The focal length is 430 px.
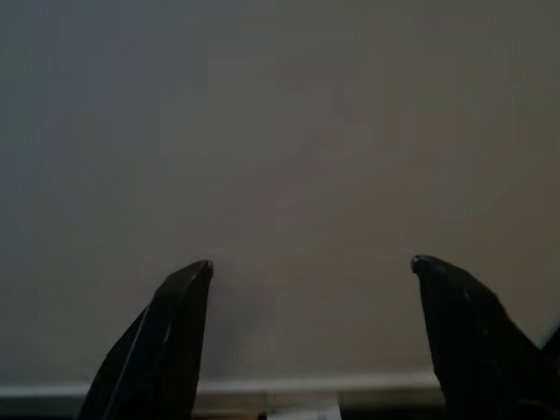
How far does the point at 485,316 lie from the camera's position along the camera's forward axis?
0.082 metres

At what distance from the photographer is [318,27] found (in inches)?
13.61

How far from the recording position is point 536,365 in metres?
0.072

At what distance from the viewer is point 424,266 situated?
0.110 metres

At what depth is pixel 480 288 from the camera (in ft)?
0.293

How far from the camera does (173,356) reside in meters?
0.080

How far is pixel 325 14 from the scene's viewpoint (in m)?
0.340

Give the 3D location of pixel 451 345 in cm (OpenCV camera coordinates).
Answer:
(3.6, 2.9, 9.2)

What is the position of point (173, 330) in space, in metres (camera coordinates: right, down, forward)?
(-0.020, 0.023, 0.081)

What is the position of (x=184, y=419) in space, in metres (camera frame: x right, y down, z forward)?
(-0.019, 0.041, 0.085)

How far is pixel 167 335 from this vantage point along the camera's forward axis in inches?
3.09

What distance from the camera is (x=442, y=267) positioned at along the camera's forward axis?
0.102 m
